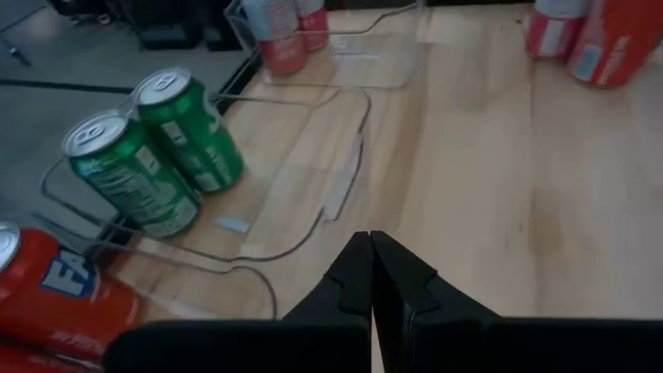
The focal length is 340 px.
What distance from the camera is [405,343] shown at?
2.57 inches

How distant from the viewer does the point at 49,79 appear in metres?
2.755

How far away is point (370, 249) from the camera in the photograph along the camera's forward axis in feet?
0.293

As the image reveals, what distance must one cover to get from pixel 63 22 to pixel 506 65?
474.5 cm

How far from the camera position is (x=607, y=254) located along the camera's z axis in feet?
0.855

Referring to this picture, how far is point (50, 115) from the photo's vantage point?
7.782ft

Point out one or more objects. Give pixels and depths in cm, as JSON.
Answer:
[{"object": "soda cans", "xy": [155, 155], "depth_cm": 28.7}]

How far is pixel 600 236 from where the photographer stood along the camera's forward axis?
0.270 meters

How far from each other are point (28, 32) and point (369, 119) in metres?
4.839

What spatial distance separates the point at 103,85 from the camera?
2.511 meters

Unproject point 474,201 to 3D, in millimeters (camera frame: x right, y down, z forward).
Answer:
(132, 11, 313)

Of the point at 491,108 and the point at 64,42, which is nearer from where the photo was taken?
the point at 491,108

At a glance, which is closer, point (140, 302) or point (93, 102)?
point (140, 302)

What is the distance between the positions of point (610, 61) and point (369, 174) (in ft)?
0.902

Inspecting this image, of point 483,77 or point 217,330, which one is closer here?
point 217,330

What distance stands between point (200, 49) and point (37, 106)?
4.200 feet

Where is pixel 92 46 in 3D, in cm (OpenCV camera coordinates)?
(-220.6, -131.6, 303.5)

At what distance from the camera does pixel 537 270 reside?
26.3cm
